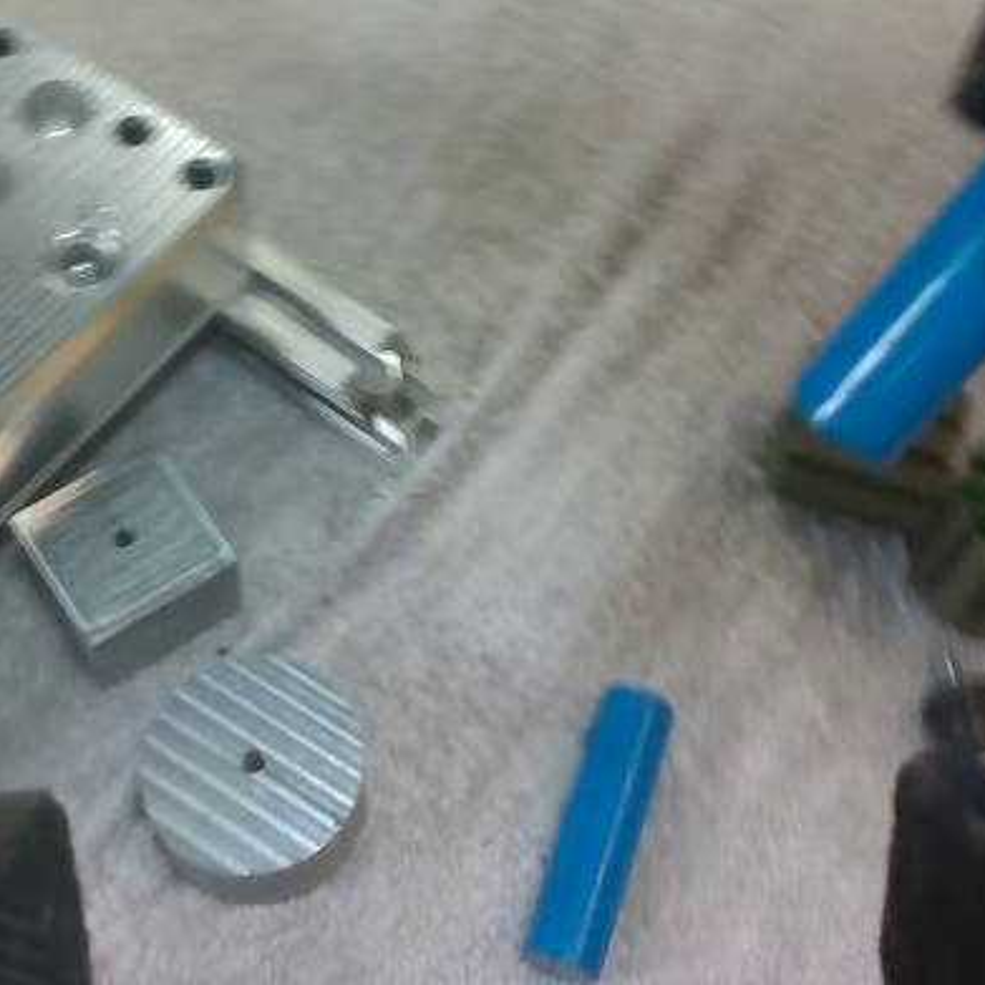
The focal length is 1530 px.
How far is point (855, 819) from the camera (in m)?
0.365
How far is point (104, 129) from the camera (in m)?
0.387
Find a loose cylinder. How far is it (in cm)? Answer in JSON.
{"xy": [600, 819], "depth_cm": 34.7}
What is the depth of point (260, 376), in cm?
41.9
